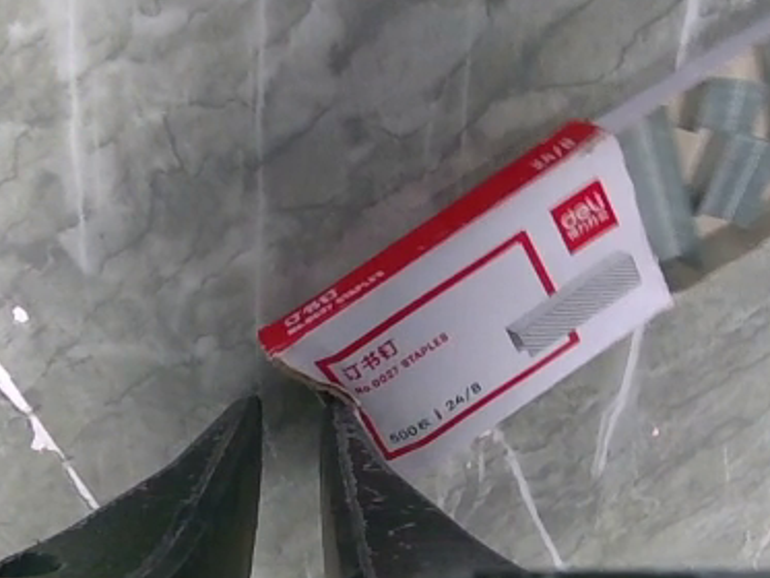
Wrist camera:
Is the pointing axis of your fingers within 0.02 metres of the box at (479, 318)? No.
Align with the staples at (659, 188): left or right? Right.
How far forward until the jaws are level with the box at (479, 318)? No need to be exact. Around 0.01 metres.
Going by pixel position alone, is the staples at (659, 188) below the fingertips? No.
